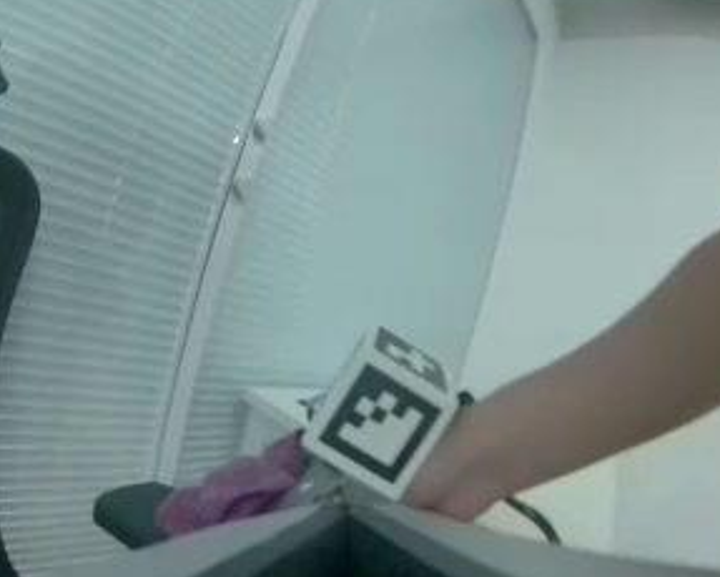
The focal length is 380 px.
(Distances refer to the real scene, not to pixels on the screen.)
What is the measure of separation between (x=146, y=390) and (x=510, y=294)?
1346mm

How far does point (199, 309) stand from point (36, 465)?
13.89 inches

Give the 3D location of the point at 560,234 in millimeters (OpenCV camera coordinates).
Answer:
(813, -227, 1463)

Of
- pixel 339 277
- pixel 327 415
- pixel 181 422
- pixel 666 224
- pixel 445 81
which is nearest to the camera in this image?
pixel 327 415

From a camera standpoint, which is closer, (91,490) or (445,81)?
(91,490)

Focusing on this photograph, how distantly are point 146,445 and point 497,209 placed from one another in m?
1.379

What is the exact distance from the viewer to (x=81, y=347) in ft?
1.492

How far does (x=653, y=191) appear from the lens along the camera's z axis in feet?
4.372

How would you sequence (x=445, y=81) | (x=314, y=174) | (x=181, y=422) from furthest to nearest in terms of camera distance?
(x=445, y=81) > (x=314, y=174) > (x=181, y=422)

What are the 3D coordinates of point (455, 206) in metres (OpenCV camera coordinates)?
(0.299, -0.257, 1.177)

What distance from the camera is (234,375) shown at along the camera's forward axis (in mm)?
662

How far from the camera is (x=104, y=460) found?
1.614ft

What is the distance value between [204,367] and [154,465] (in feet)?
0.653

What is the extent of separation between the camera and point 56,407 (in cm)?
43.1

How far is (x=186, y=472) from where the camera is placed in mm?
604

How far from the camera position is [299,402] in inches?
26.21

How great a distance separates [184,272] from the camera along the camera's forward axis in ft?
1.848

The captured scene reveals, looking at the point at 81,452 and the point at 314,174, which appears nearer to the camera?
the point at 81,452

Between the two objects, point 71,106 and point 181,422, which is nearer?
point 71,106

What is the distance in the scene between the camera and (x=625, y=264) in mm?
1316

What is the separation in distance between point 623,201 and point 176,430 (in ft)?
5.590

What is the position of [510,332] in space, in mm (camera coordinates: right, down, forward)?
(594, 166, 1445)

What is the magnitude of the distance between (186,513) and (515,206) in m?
1.651
